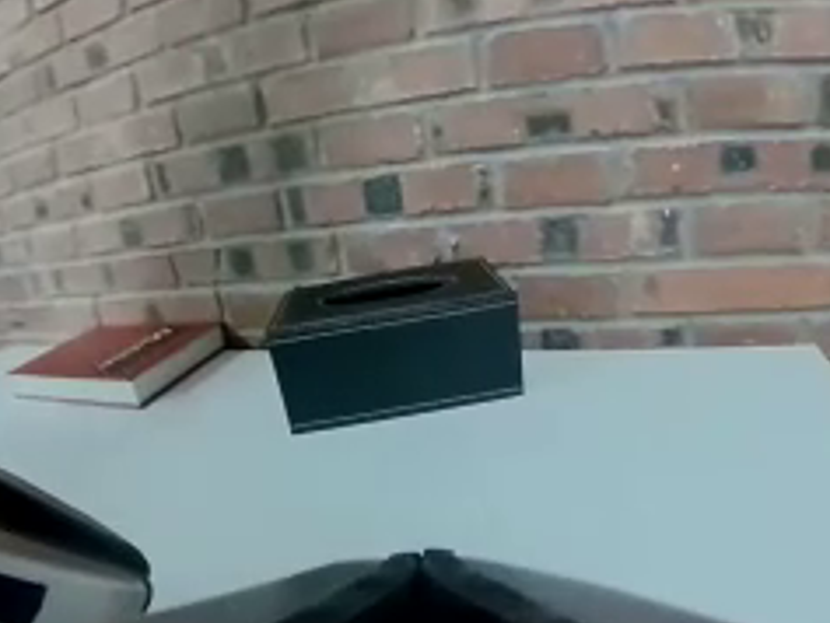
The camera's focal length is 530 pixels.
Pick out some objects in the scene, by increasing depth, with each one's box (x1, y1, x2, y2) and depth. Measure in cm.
black tissue box: [266, 259, 522, 434], 41.1 cm
red book: [11, 322, 224, 406], 53.9 cm

